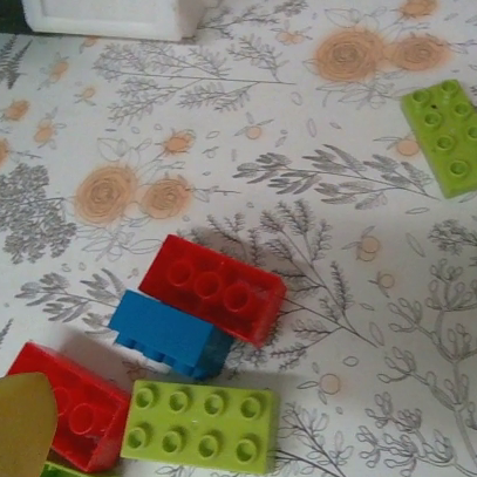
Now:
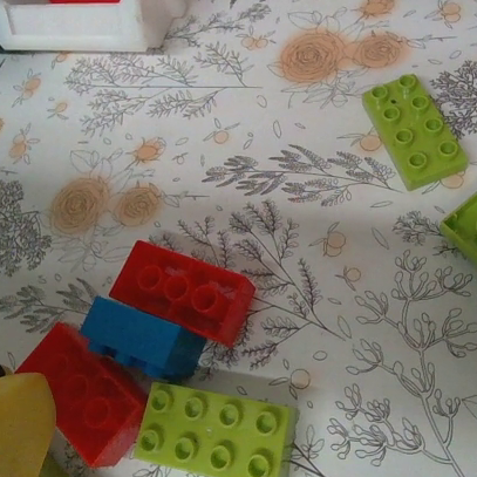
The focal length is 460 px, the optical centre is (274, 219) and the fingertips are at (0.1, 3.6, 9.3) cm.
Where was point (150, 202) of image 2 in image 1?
[179, 195]
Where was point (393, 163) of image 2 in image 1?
[430, 169]
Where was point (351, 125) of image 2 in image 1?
[388, 128]
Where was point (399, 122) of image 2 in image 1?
[439, 128]
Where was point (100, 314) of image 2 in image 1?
[128, 308]
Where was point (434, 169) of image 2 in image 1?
[474, 178]
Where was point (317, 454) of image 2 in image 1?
[345, 461]
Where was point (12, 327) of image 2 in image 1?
[34, 314]
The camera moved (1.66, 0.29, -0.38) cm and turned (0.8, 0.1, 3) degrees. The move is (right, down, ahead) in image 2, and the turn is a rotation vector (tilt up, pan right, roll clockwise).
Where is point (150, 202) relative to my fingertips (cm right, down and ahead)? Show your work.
In image 1: (179, 195)
Lens distortion: small
With the camera's turn undone = (179, 195) rotated by (-0.8, -0.1, -3) degrees = (177, 206)
Parallax in x = 177 - 150 = 27 px
Pixels from centre = 177 - 274 = -97 px
Depth = (focal length * move right - pixels from centre * move ahead) / parallax = (460 * 1.66 - (-97) * (-0.38)) / 27 = (763.6 - 36.86) / 27 = 726.74 / 27 = 26.9 cm
Right of the camera = (x - centre x) * depth / focal length = (150 - 274) * 26.9 / 460 = -7.3 cm
Down from the camera = (y - centre y) * depth / focal length = (202 - 219) * 26.9 / 460 = -1.0 cm
From the fingertips = (right, down, depth) - fingertips = (-7.3, -1.0, 26.9) - (0.1, 3.6, 9.3) = (-7.4, -4.6, 17.6) cm
Between the fingers? no
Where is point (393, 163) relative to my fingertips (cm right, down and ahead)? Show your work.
In image 1: (430, 169)
Lens distortion: small
With the camera's turn undone = (430, 169) rotated by (-0.8, -0.1, -3) degrees = (426, 167)
Parallax in x = 426 - 393 = 33 px
Pixels from centre = 426 - 274 = 152 px
Depth = (focal length * move right - pixels from centre * move ahead) / parallax = (460 * 1.66 - 152 * (-0.38)) / 33 = (763.6 - (-57.76)) / 33 = 821.36 / 33 = 24.9 cm
Right of the camera = (x - centre x) * depth / focal length = (393 - 274) * 24.9 / 460 = 6.4 cm
Down from the camera = (y - centre y) * depth / focal length = (163 - 219) * 24.9 / 460 = -3.0 cm
From the fingertips = (right, down, depth) - fingertips = (6.4, -3.0, 24.9) - (0.1, 3.6, 9.3) = (6.3, -6.6, 15.6) cm
Between the fingers? no
